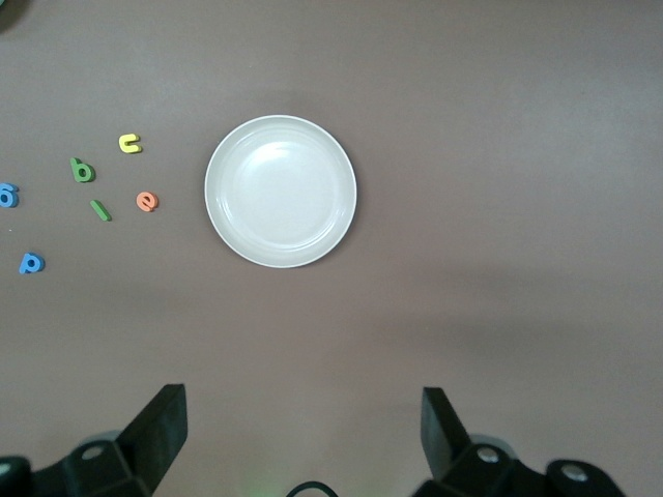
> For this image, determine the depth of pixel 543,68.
508 mm
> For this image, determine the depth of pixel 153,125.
533 mm
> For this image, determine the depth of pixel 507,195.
543 mm
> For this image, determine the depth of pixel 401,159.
536 mm
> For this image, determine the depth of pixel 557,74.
510 mm
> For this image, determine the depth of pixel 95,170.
547 mm
